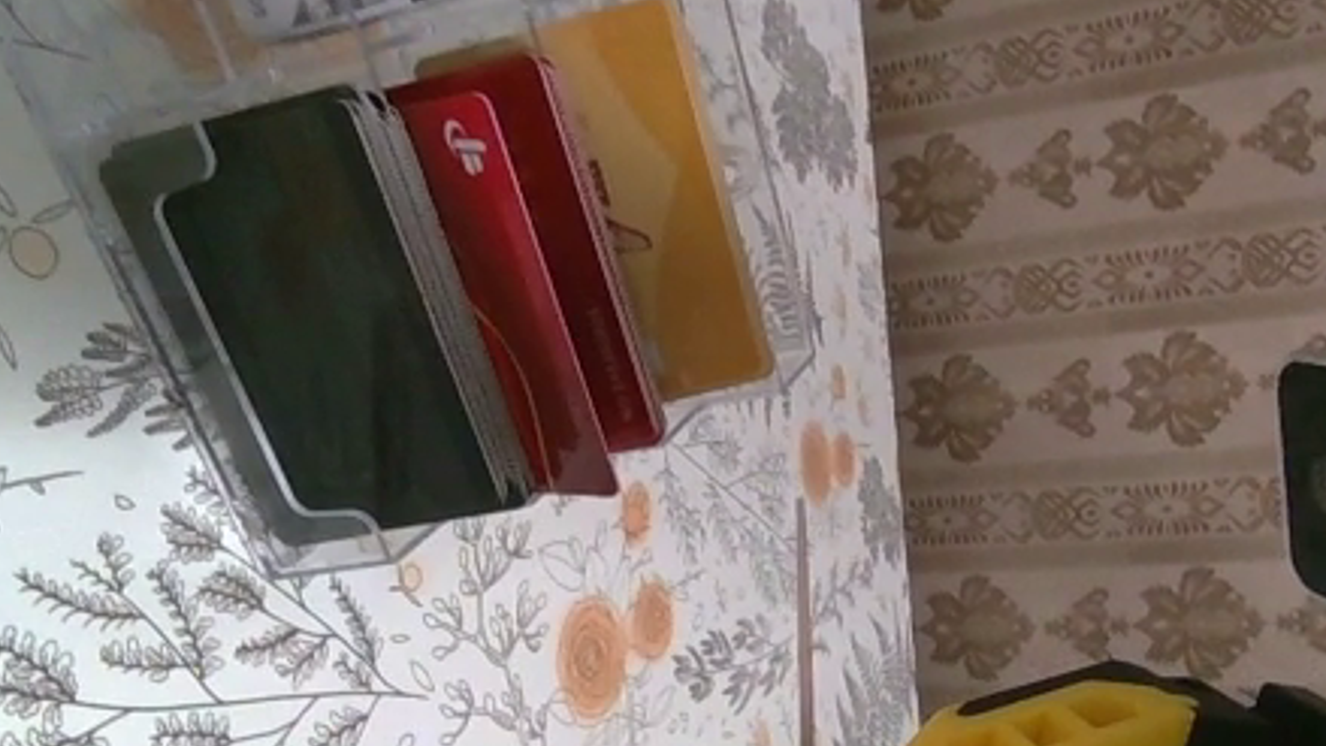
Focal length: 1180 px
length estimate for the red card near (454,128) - 85 millimetres
